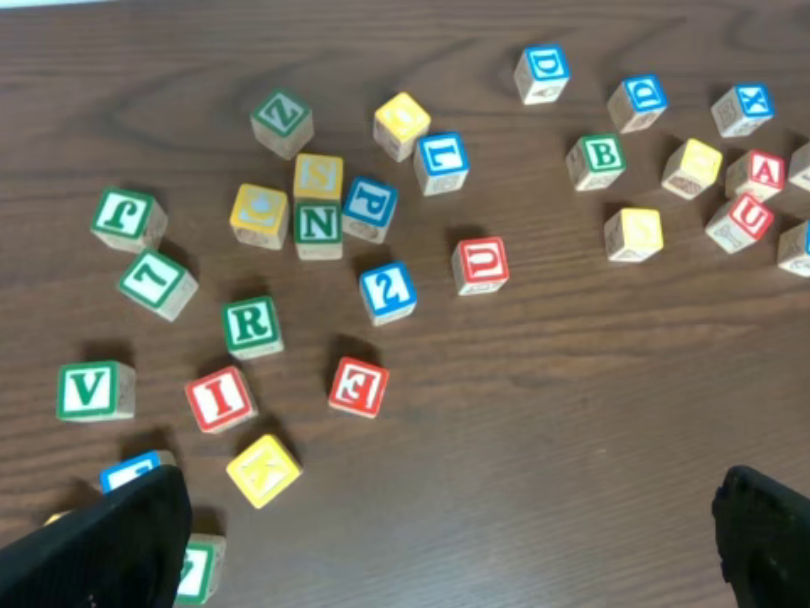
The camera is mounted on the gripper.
I need the approach-axis distance from the fingertips to the red-faced block at pixel (360, 385). Reply in plain English. About 0.205 m, forward only.
Is the yellow block at pixel (262, 472) to your left, gripper-wise? Yep.
Can you confirm the red-faced block at pixel (360, 385) lies to the right of the end effector? Nope.
What forward advance puts the fingertips level with the yellow block at pixel (262, 472)? Reply in plain English. About 0.166 m.
